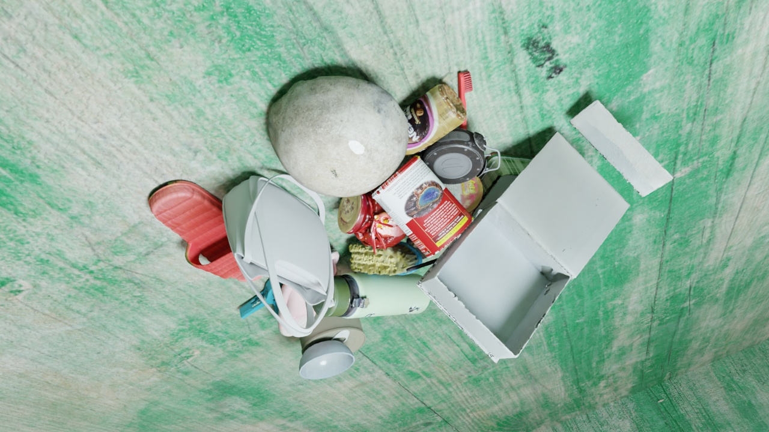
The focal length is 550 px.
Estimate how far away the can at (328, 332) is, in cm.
109.2
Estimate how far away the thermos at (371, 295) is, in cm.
95.0
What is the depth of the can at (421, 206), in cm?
76.1
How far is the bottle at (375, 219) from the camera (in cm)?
83.4
